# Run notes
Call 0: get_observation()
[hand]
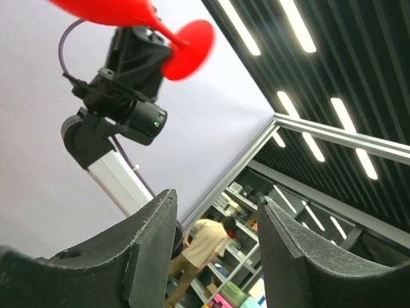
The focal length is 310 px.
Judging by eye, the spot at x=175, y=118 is 88.6cm from the camera.
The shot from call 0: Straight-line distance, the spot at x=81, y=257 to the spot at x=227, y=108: 91.3cm.
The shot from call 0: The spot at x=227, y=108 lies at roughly 96.3cm from the camera.
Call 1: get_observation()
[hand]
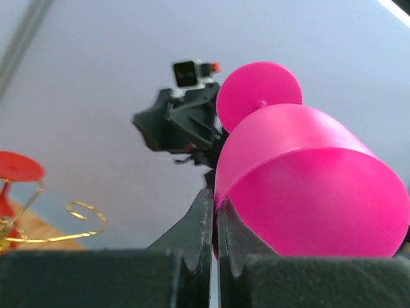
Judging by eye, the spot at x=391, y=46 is 71.8cm from the camera.
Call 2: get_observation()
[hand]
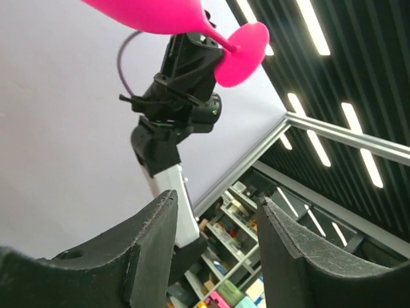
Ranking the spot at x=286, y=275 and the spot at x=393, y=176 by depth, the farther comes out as the spot at x=393, y=176.
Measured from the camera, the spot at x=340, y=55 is 246.0cm away.
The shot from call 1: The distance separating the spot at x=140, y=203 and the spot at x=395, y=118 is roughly 69.6cm.
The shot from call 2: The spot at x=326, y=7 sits 226.7cm from the camera.
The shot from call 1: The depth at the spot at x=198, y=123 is 41.3cm.
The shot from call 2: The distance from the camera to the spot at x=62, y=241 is 84.4cm.
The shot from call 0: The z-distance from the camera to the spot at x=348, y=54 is 237.7cm.
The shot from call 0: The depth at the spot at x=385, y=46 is 206.5cm.
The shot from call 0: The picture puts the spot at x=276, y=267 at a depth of 9.3cm.
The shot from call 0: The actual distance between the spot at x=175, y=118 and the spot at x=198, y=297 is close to 395.7cm.
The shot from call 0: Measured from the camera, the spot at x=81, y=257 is 7.0cm away.
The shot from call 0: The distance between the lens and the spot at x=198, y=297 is 425.2cm.
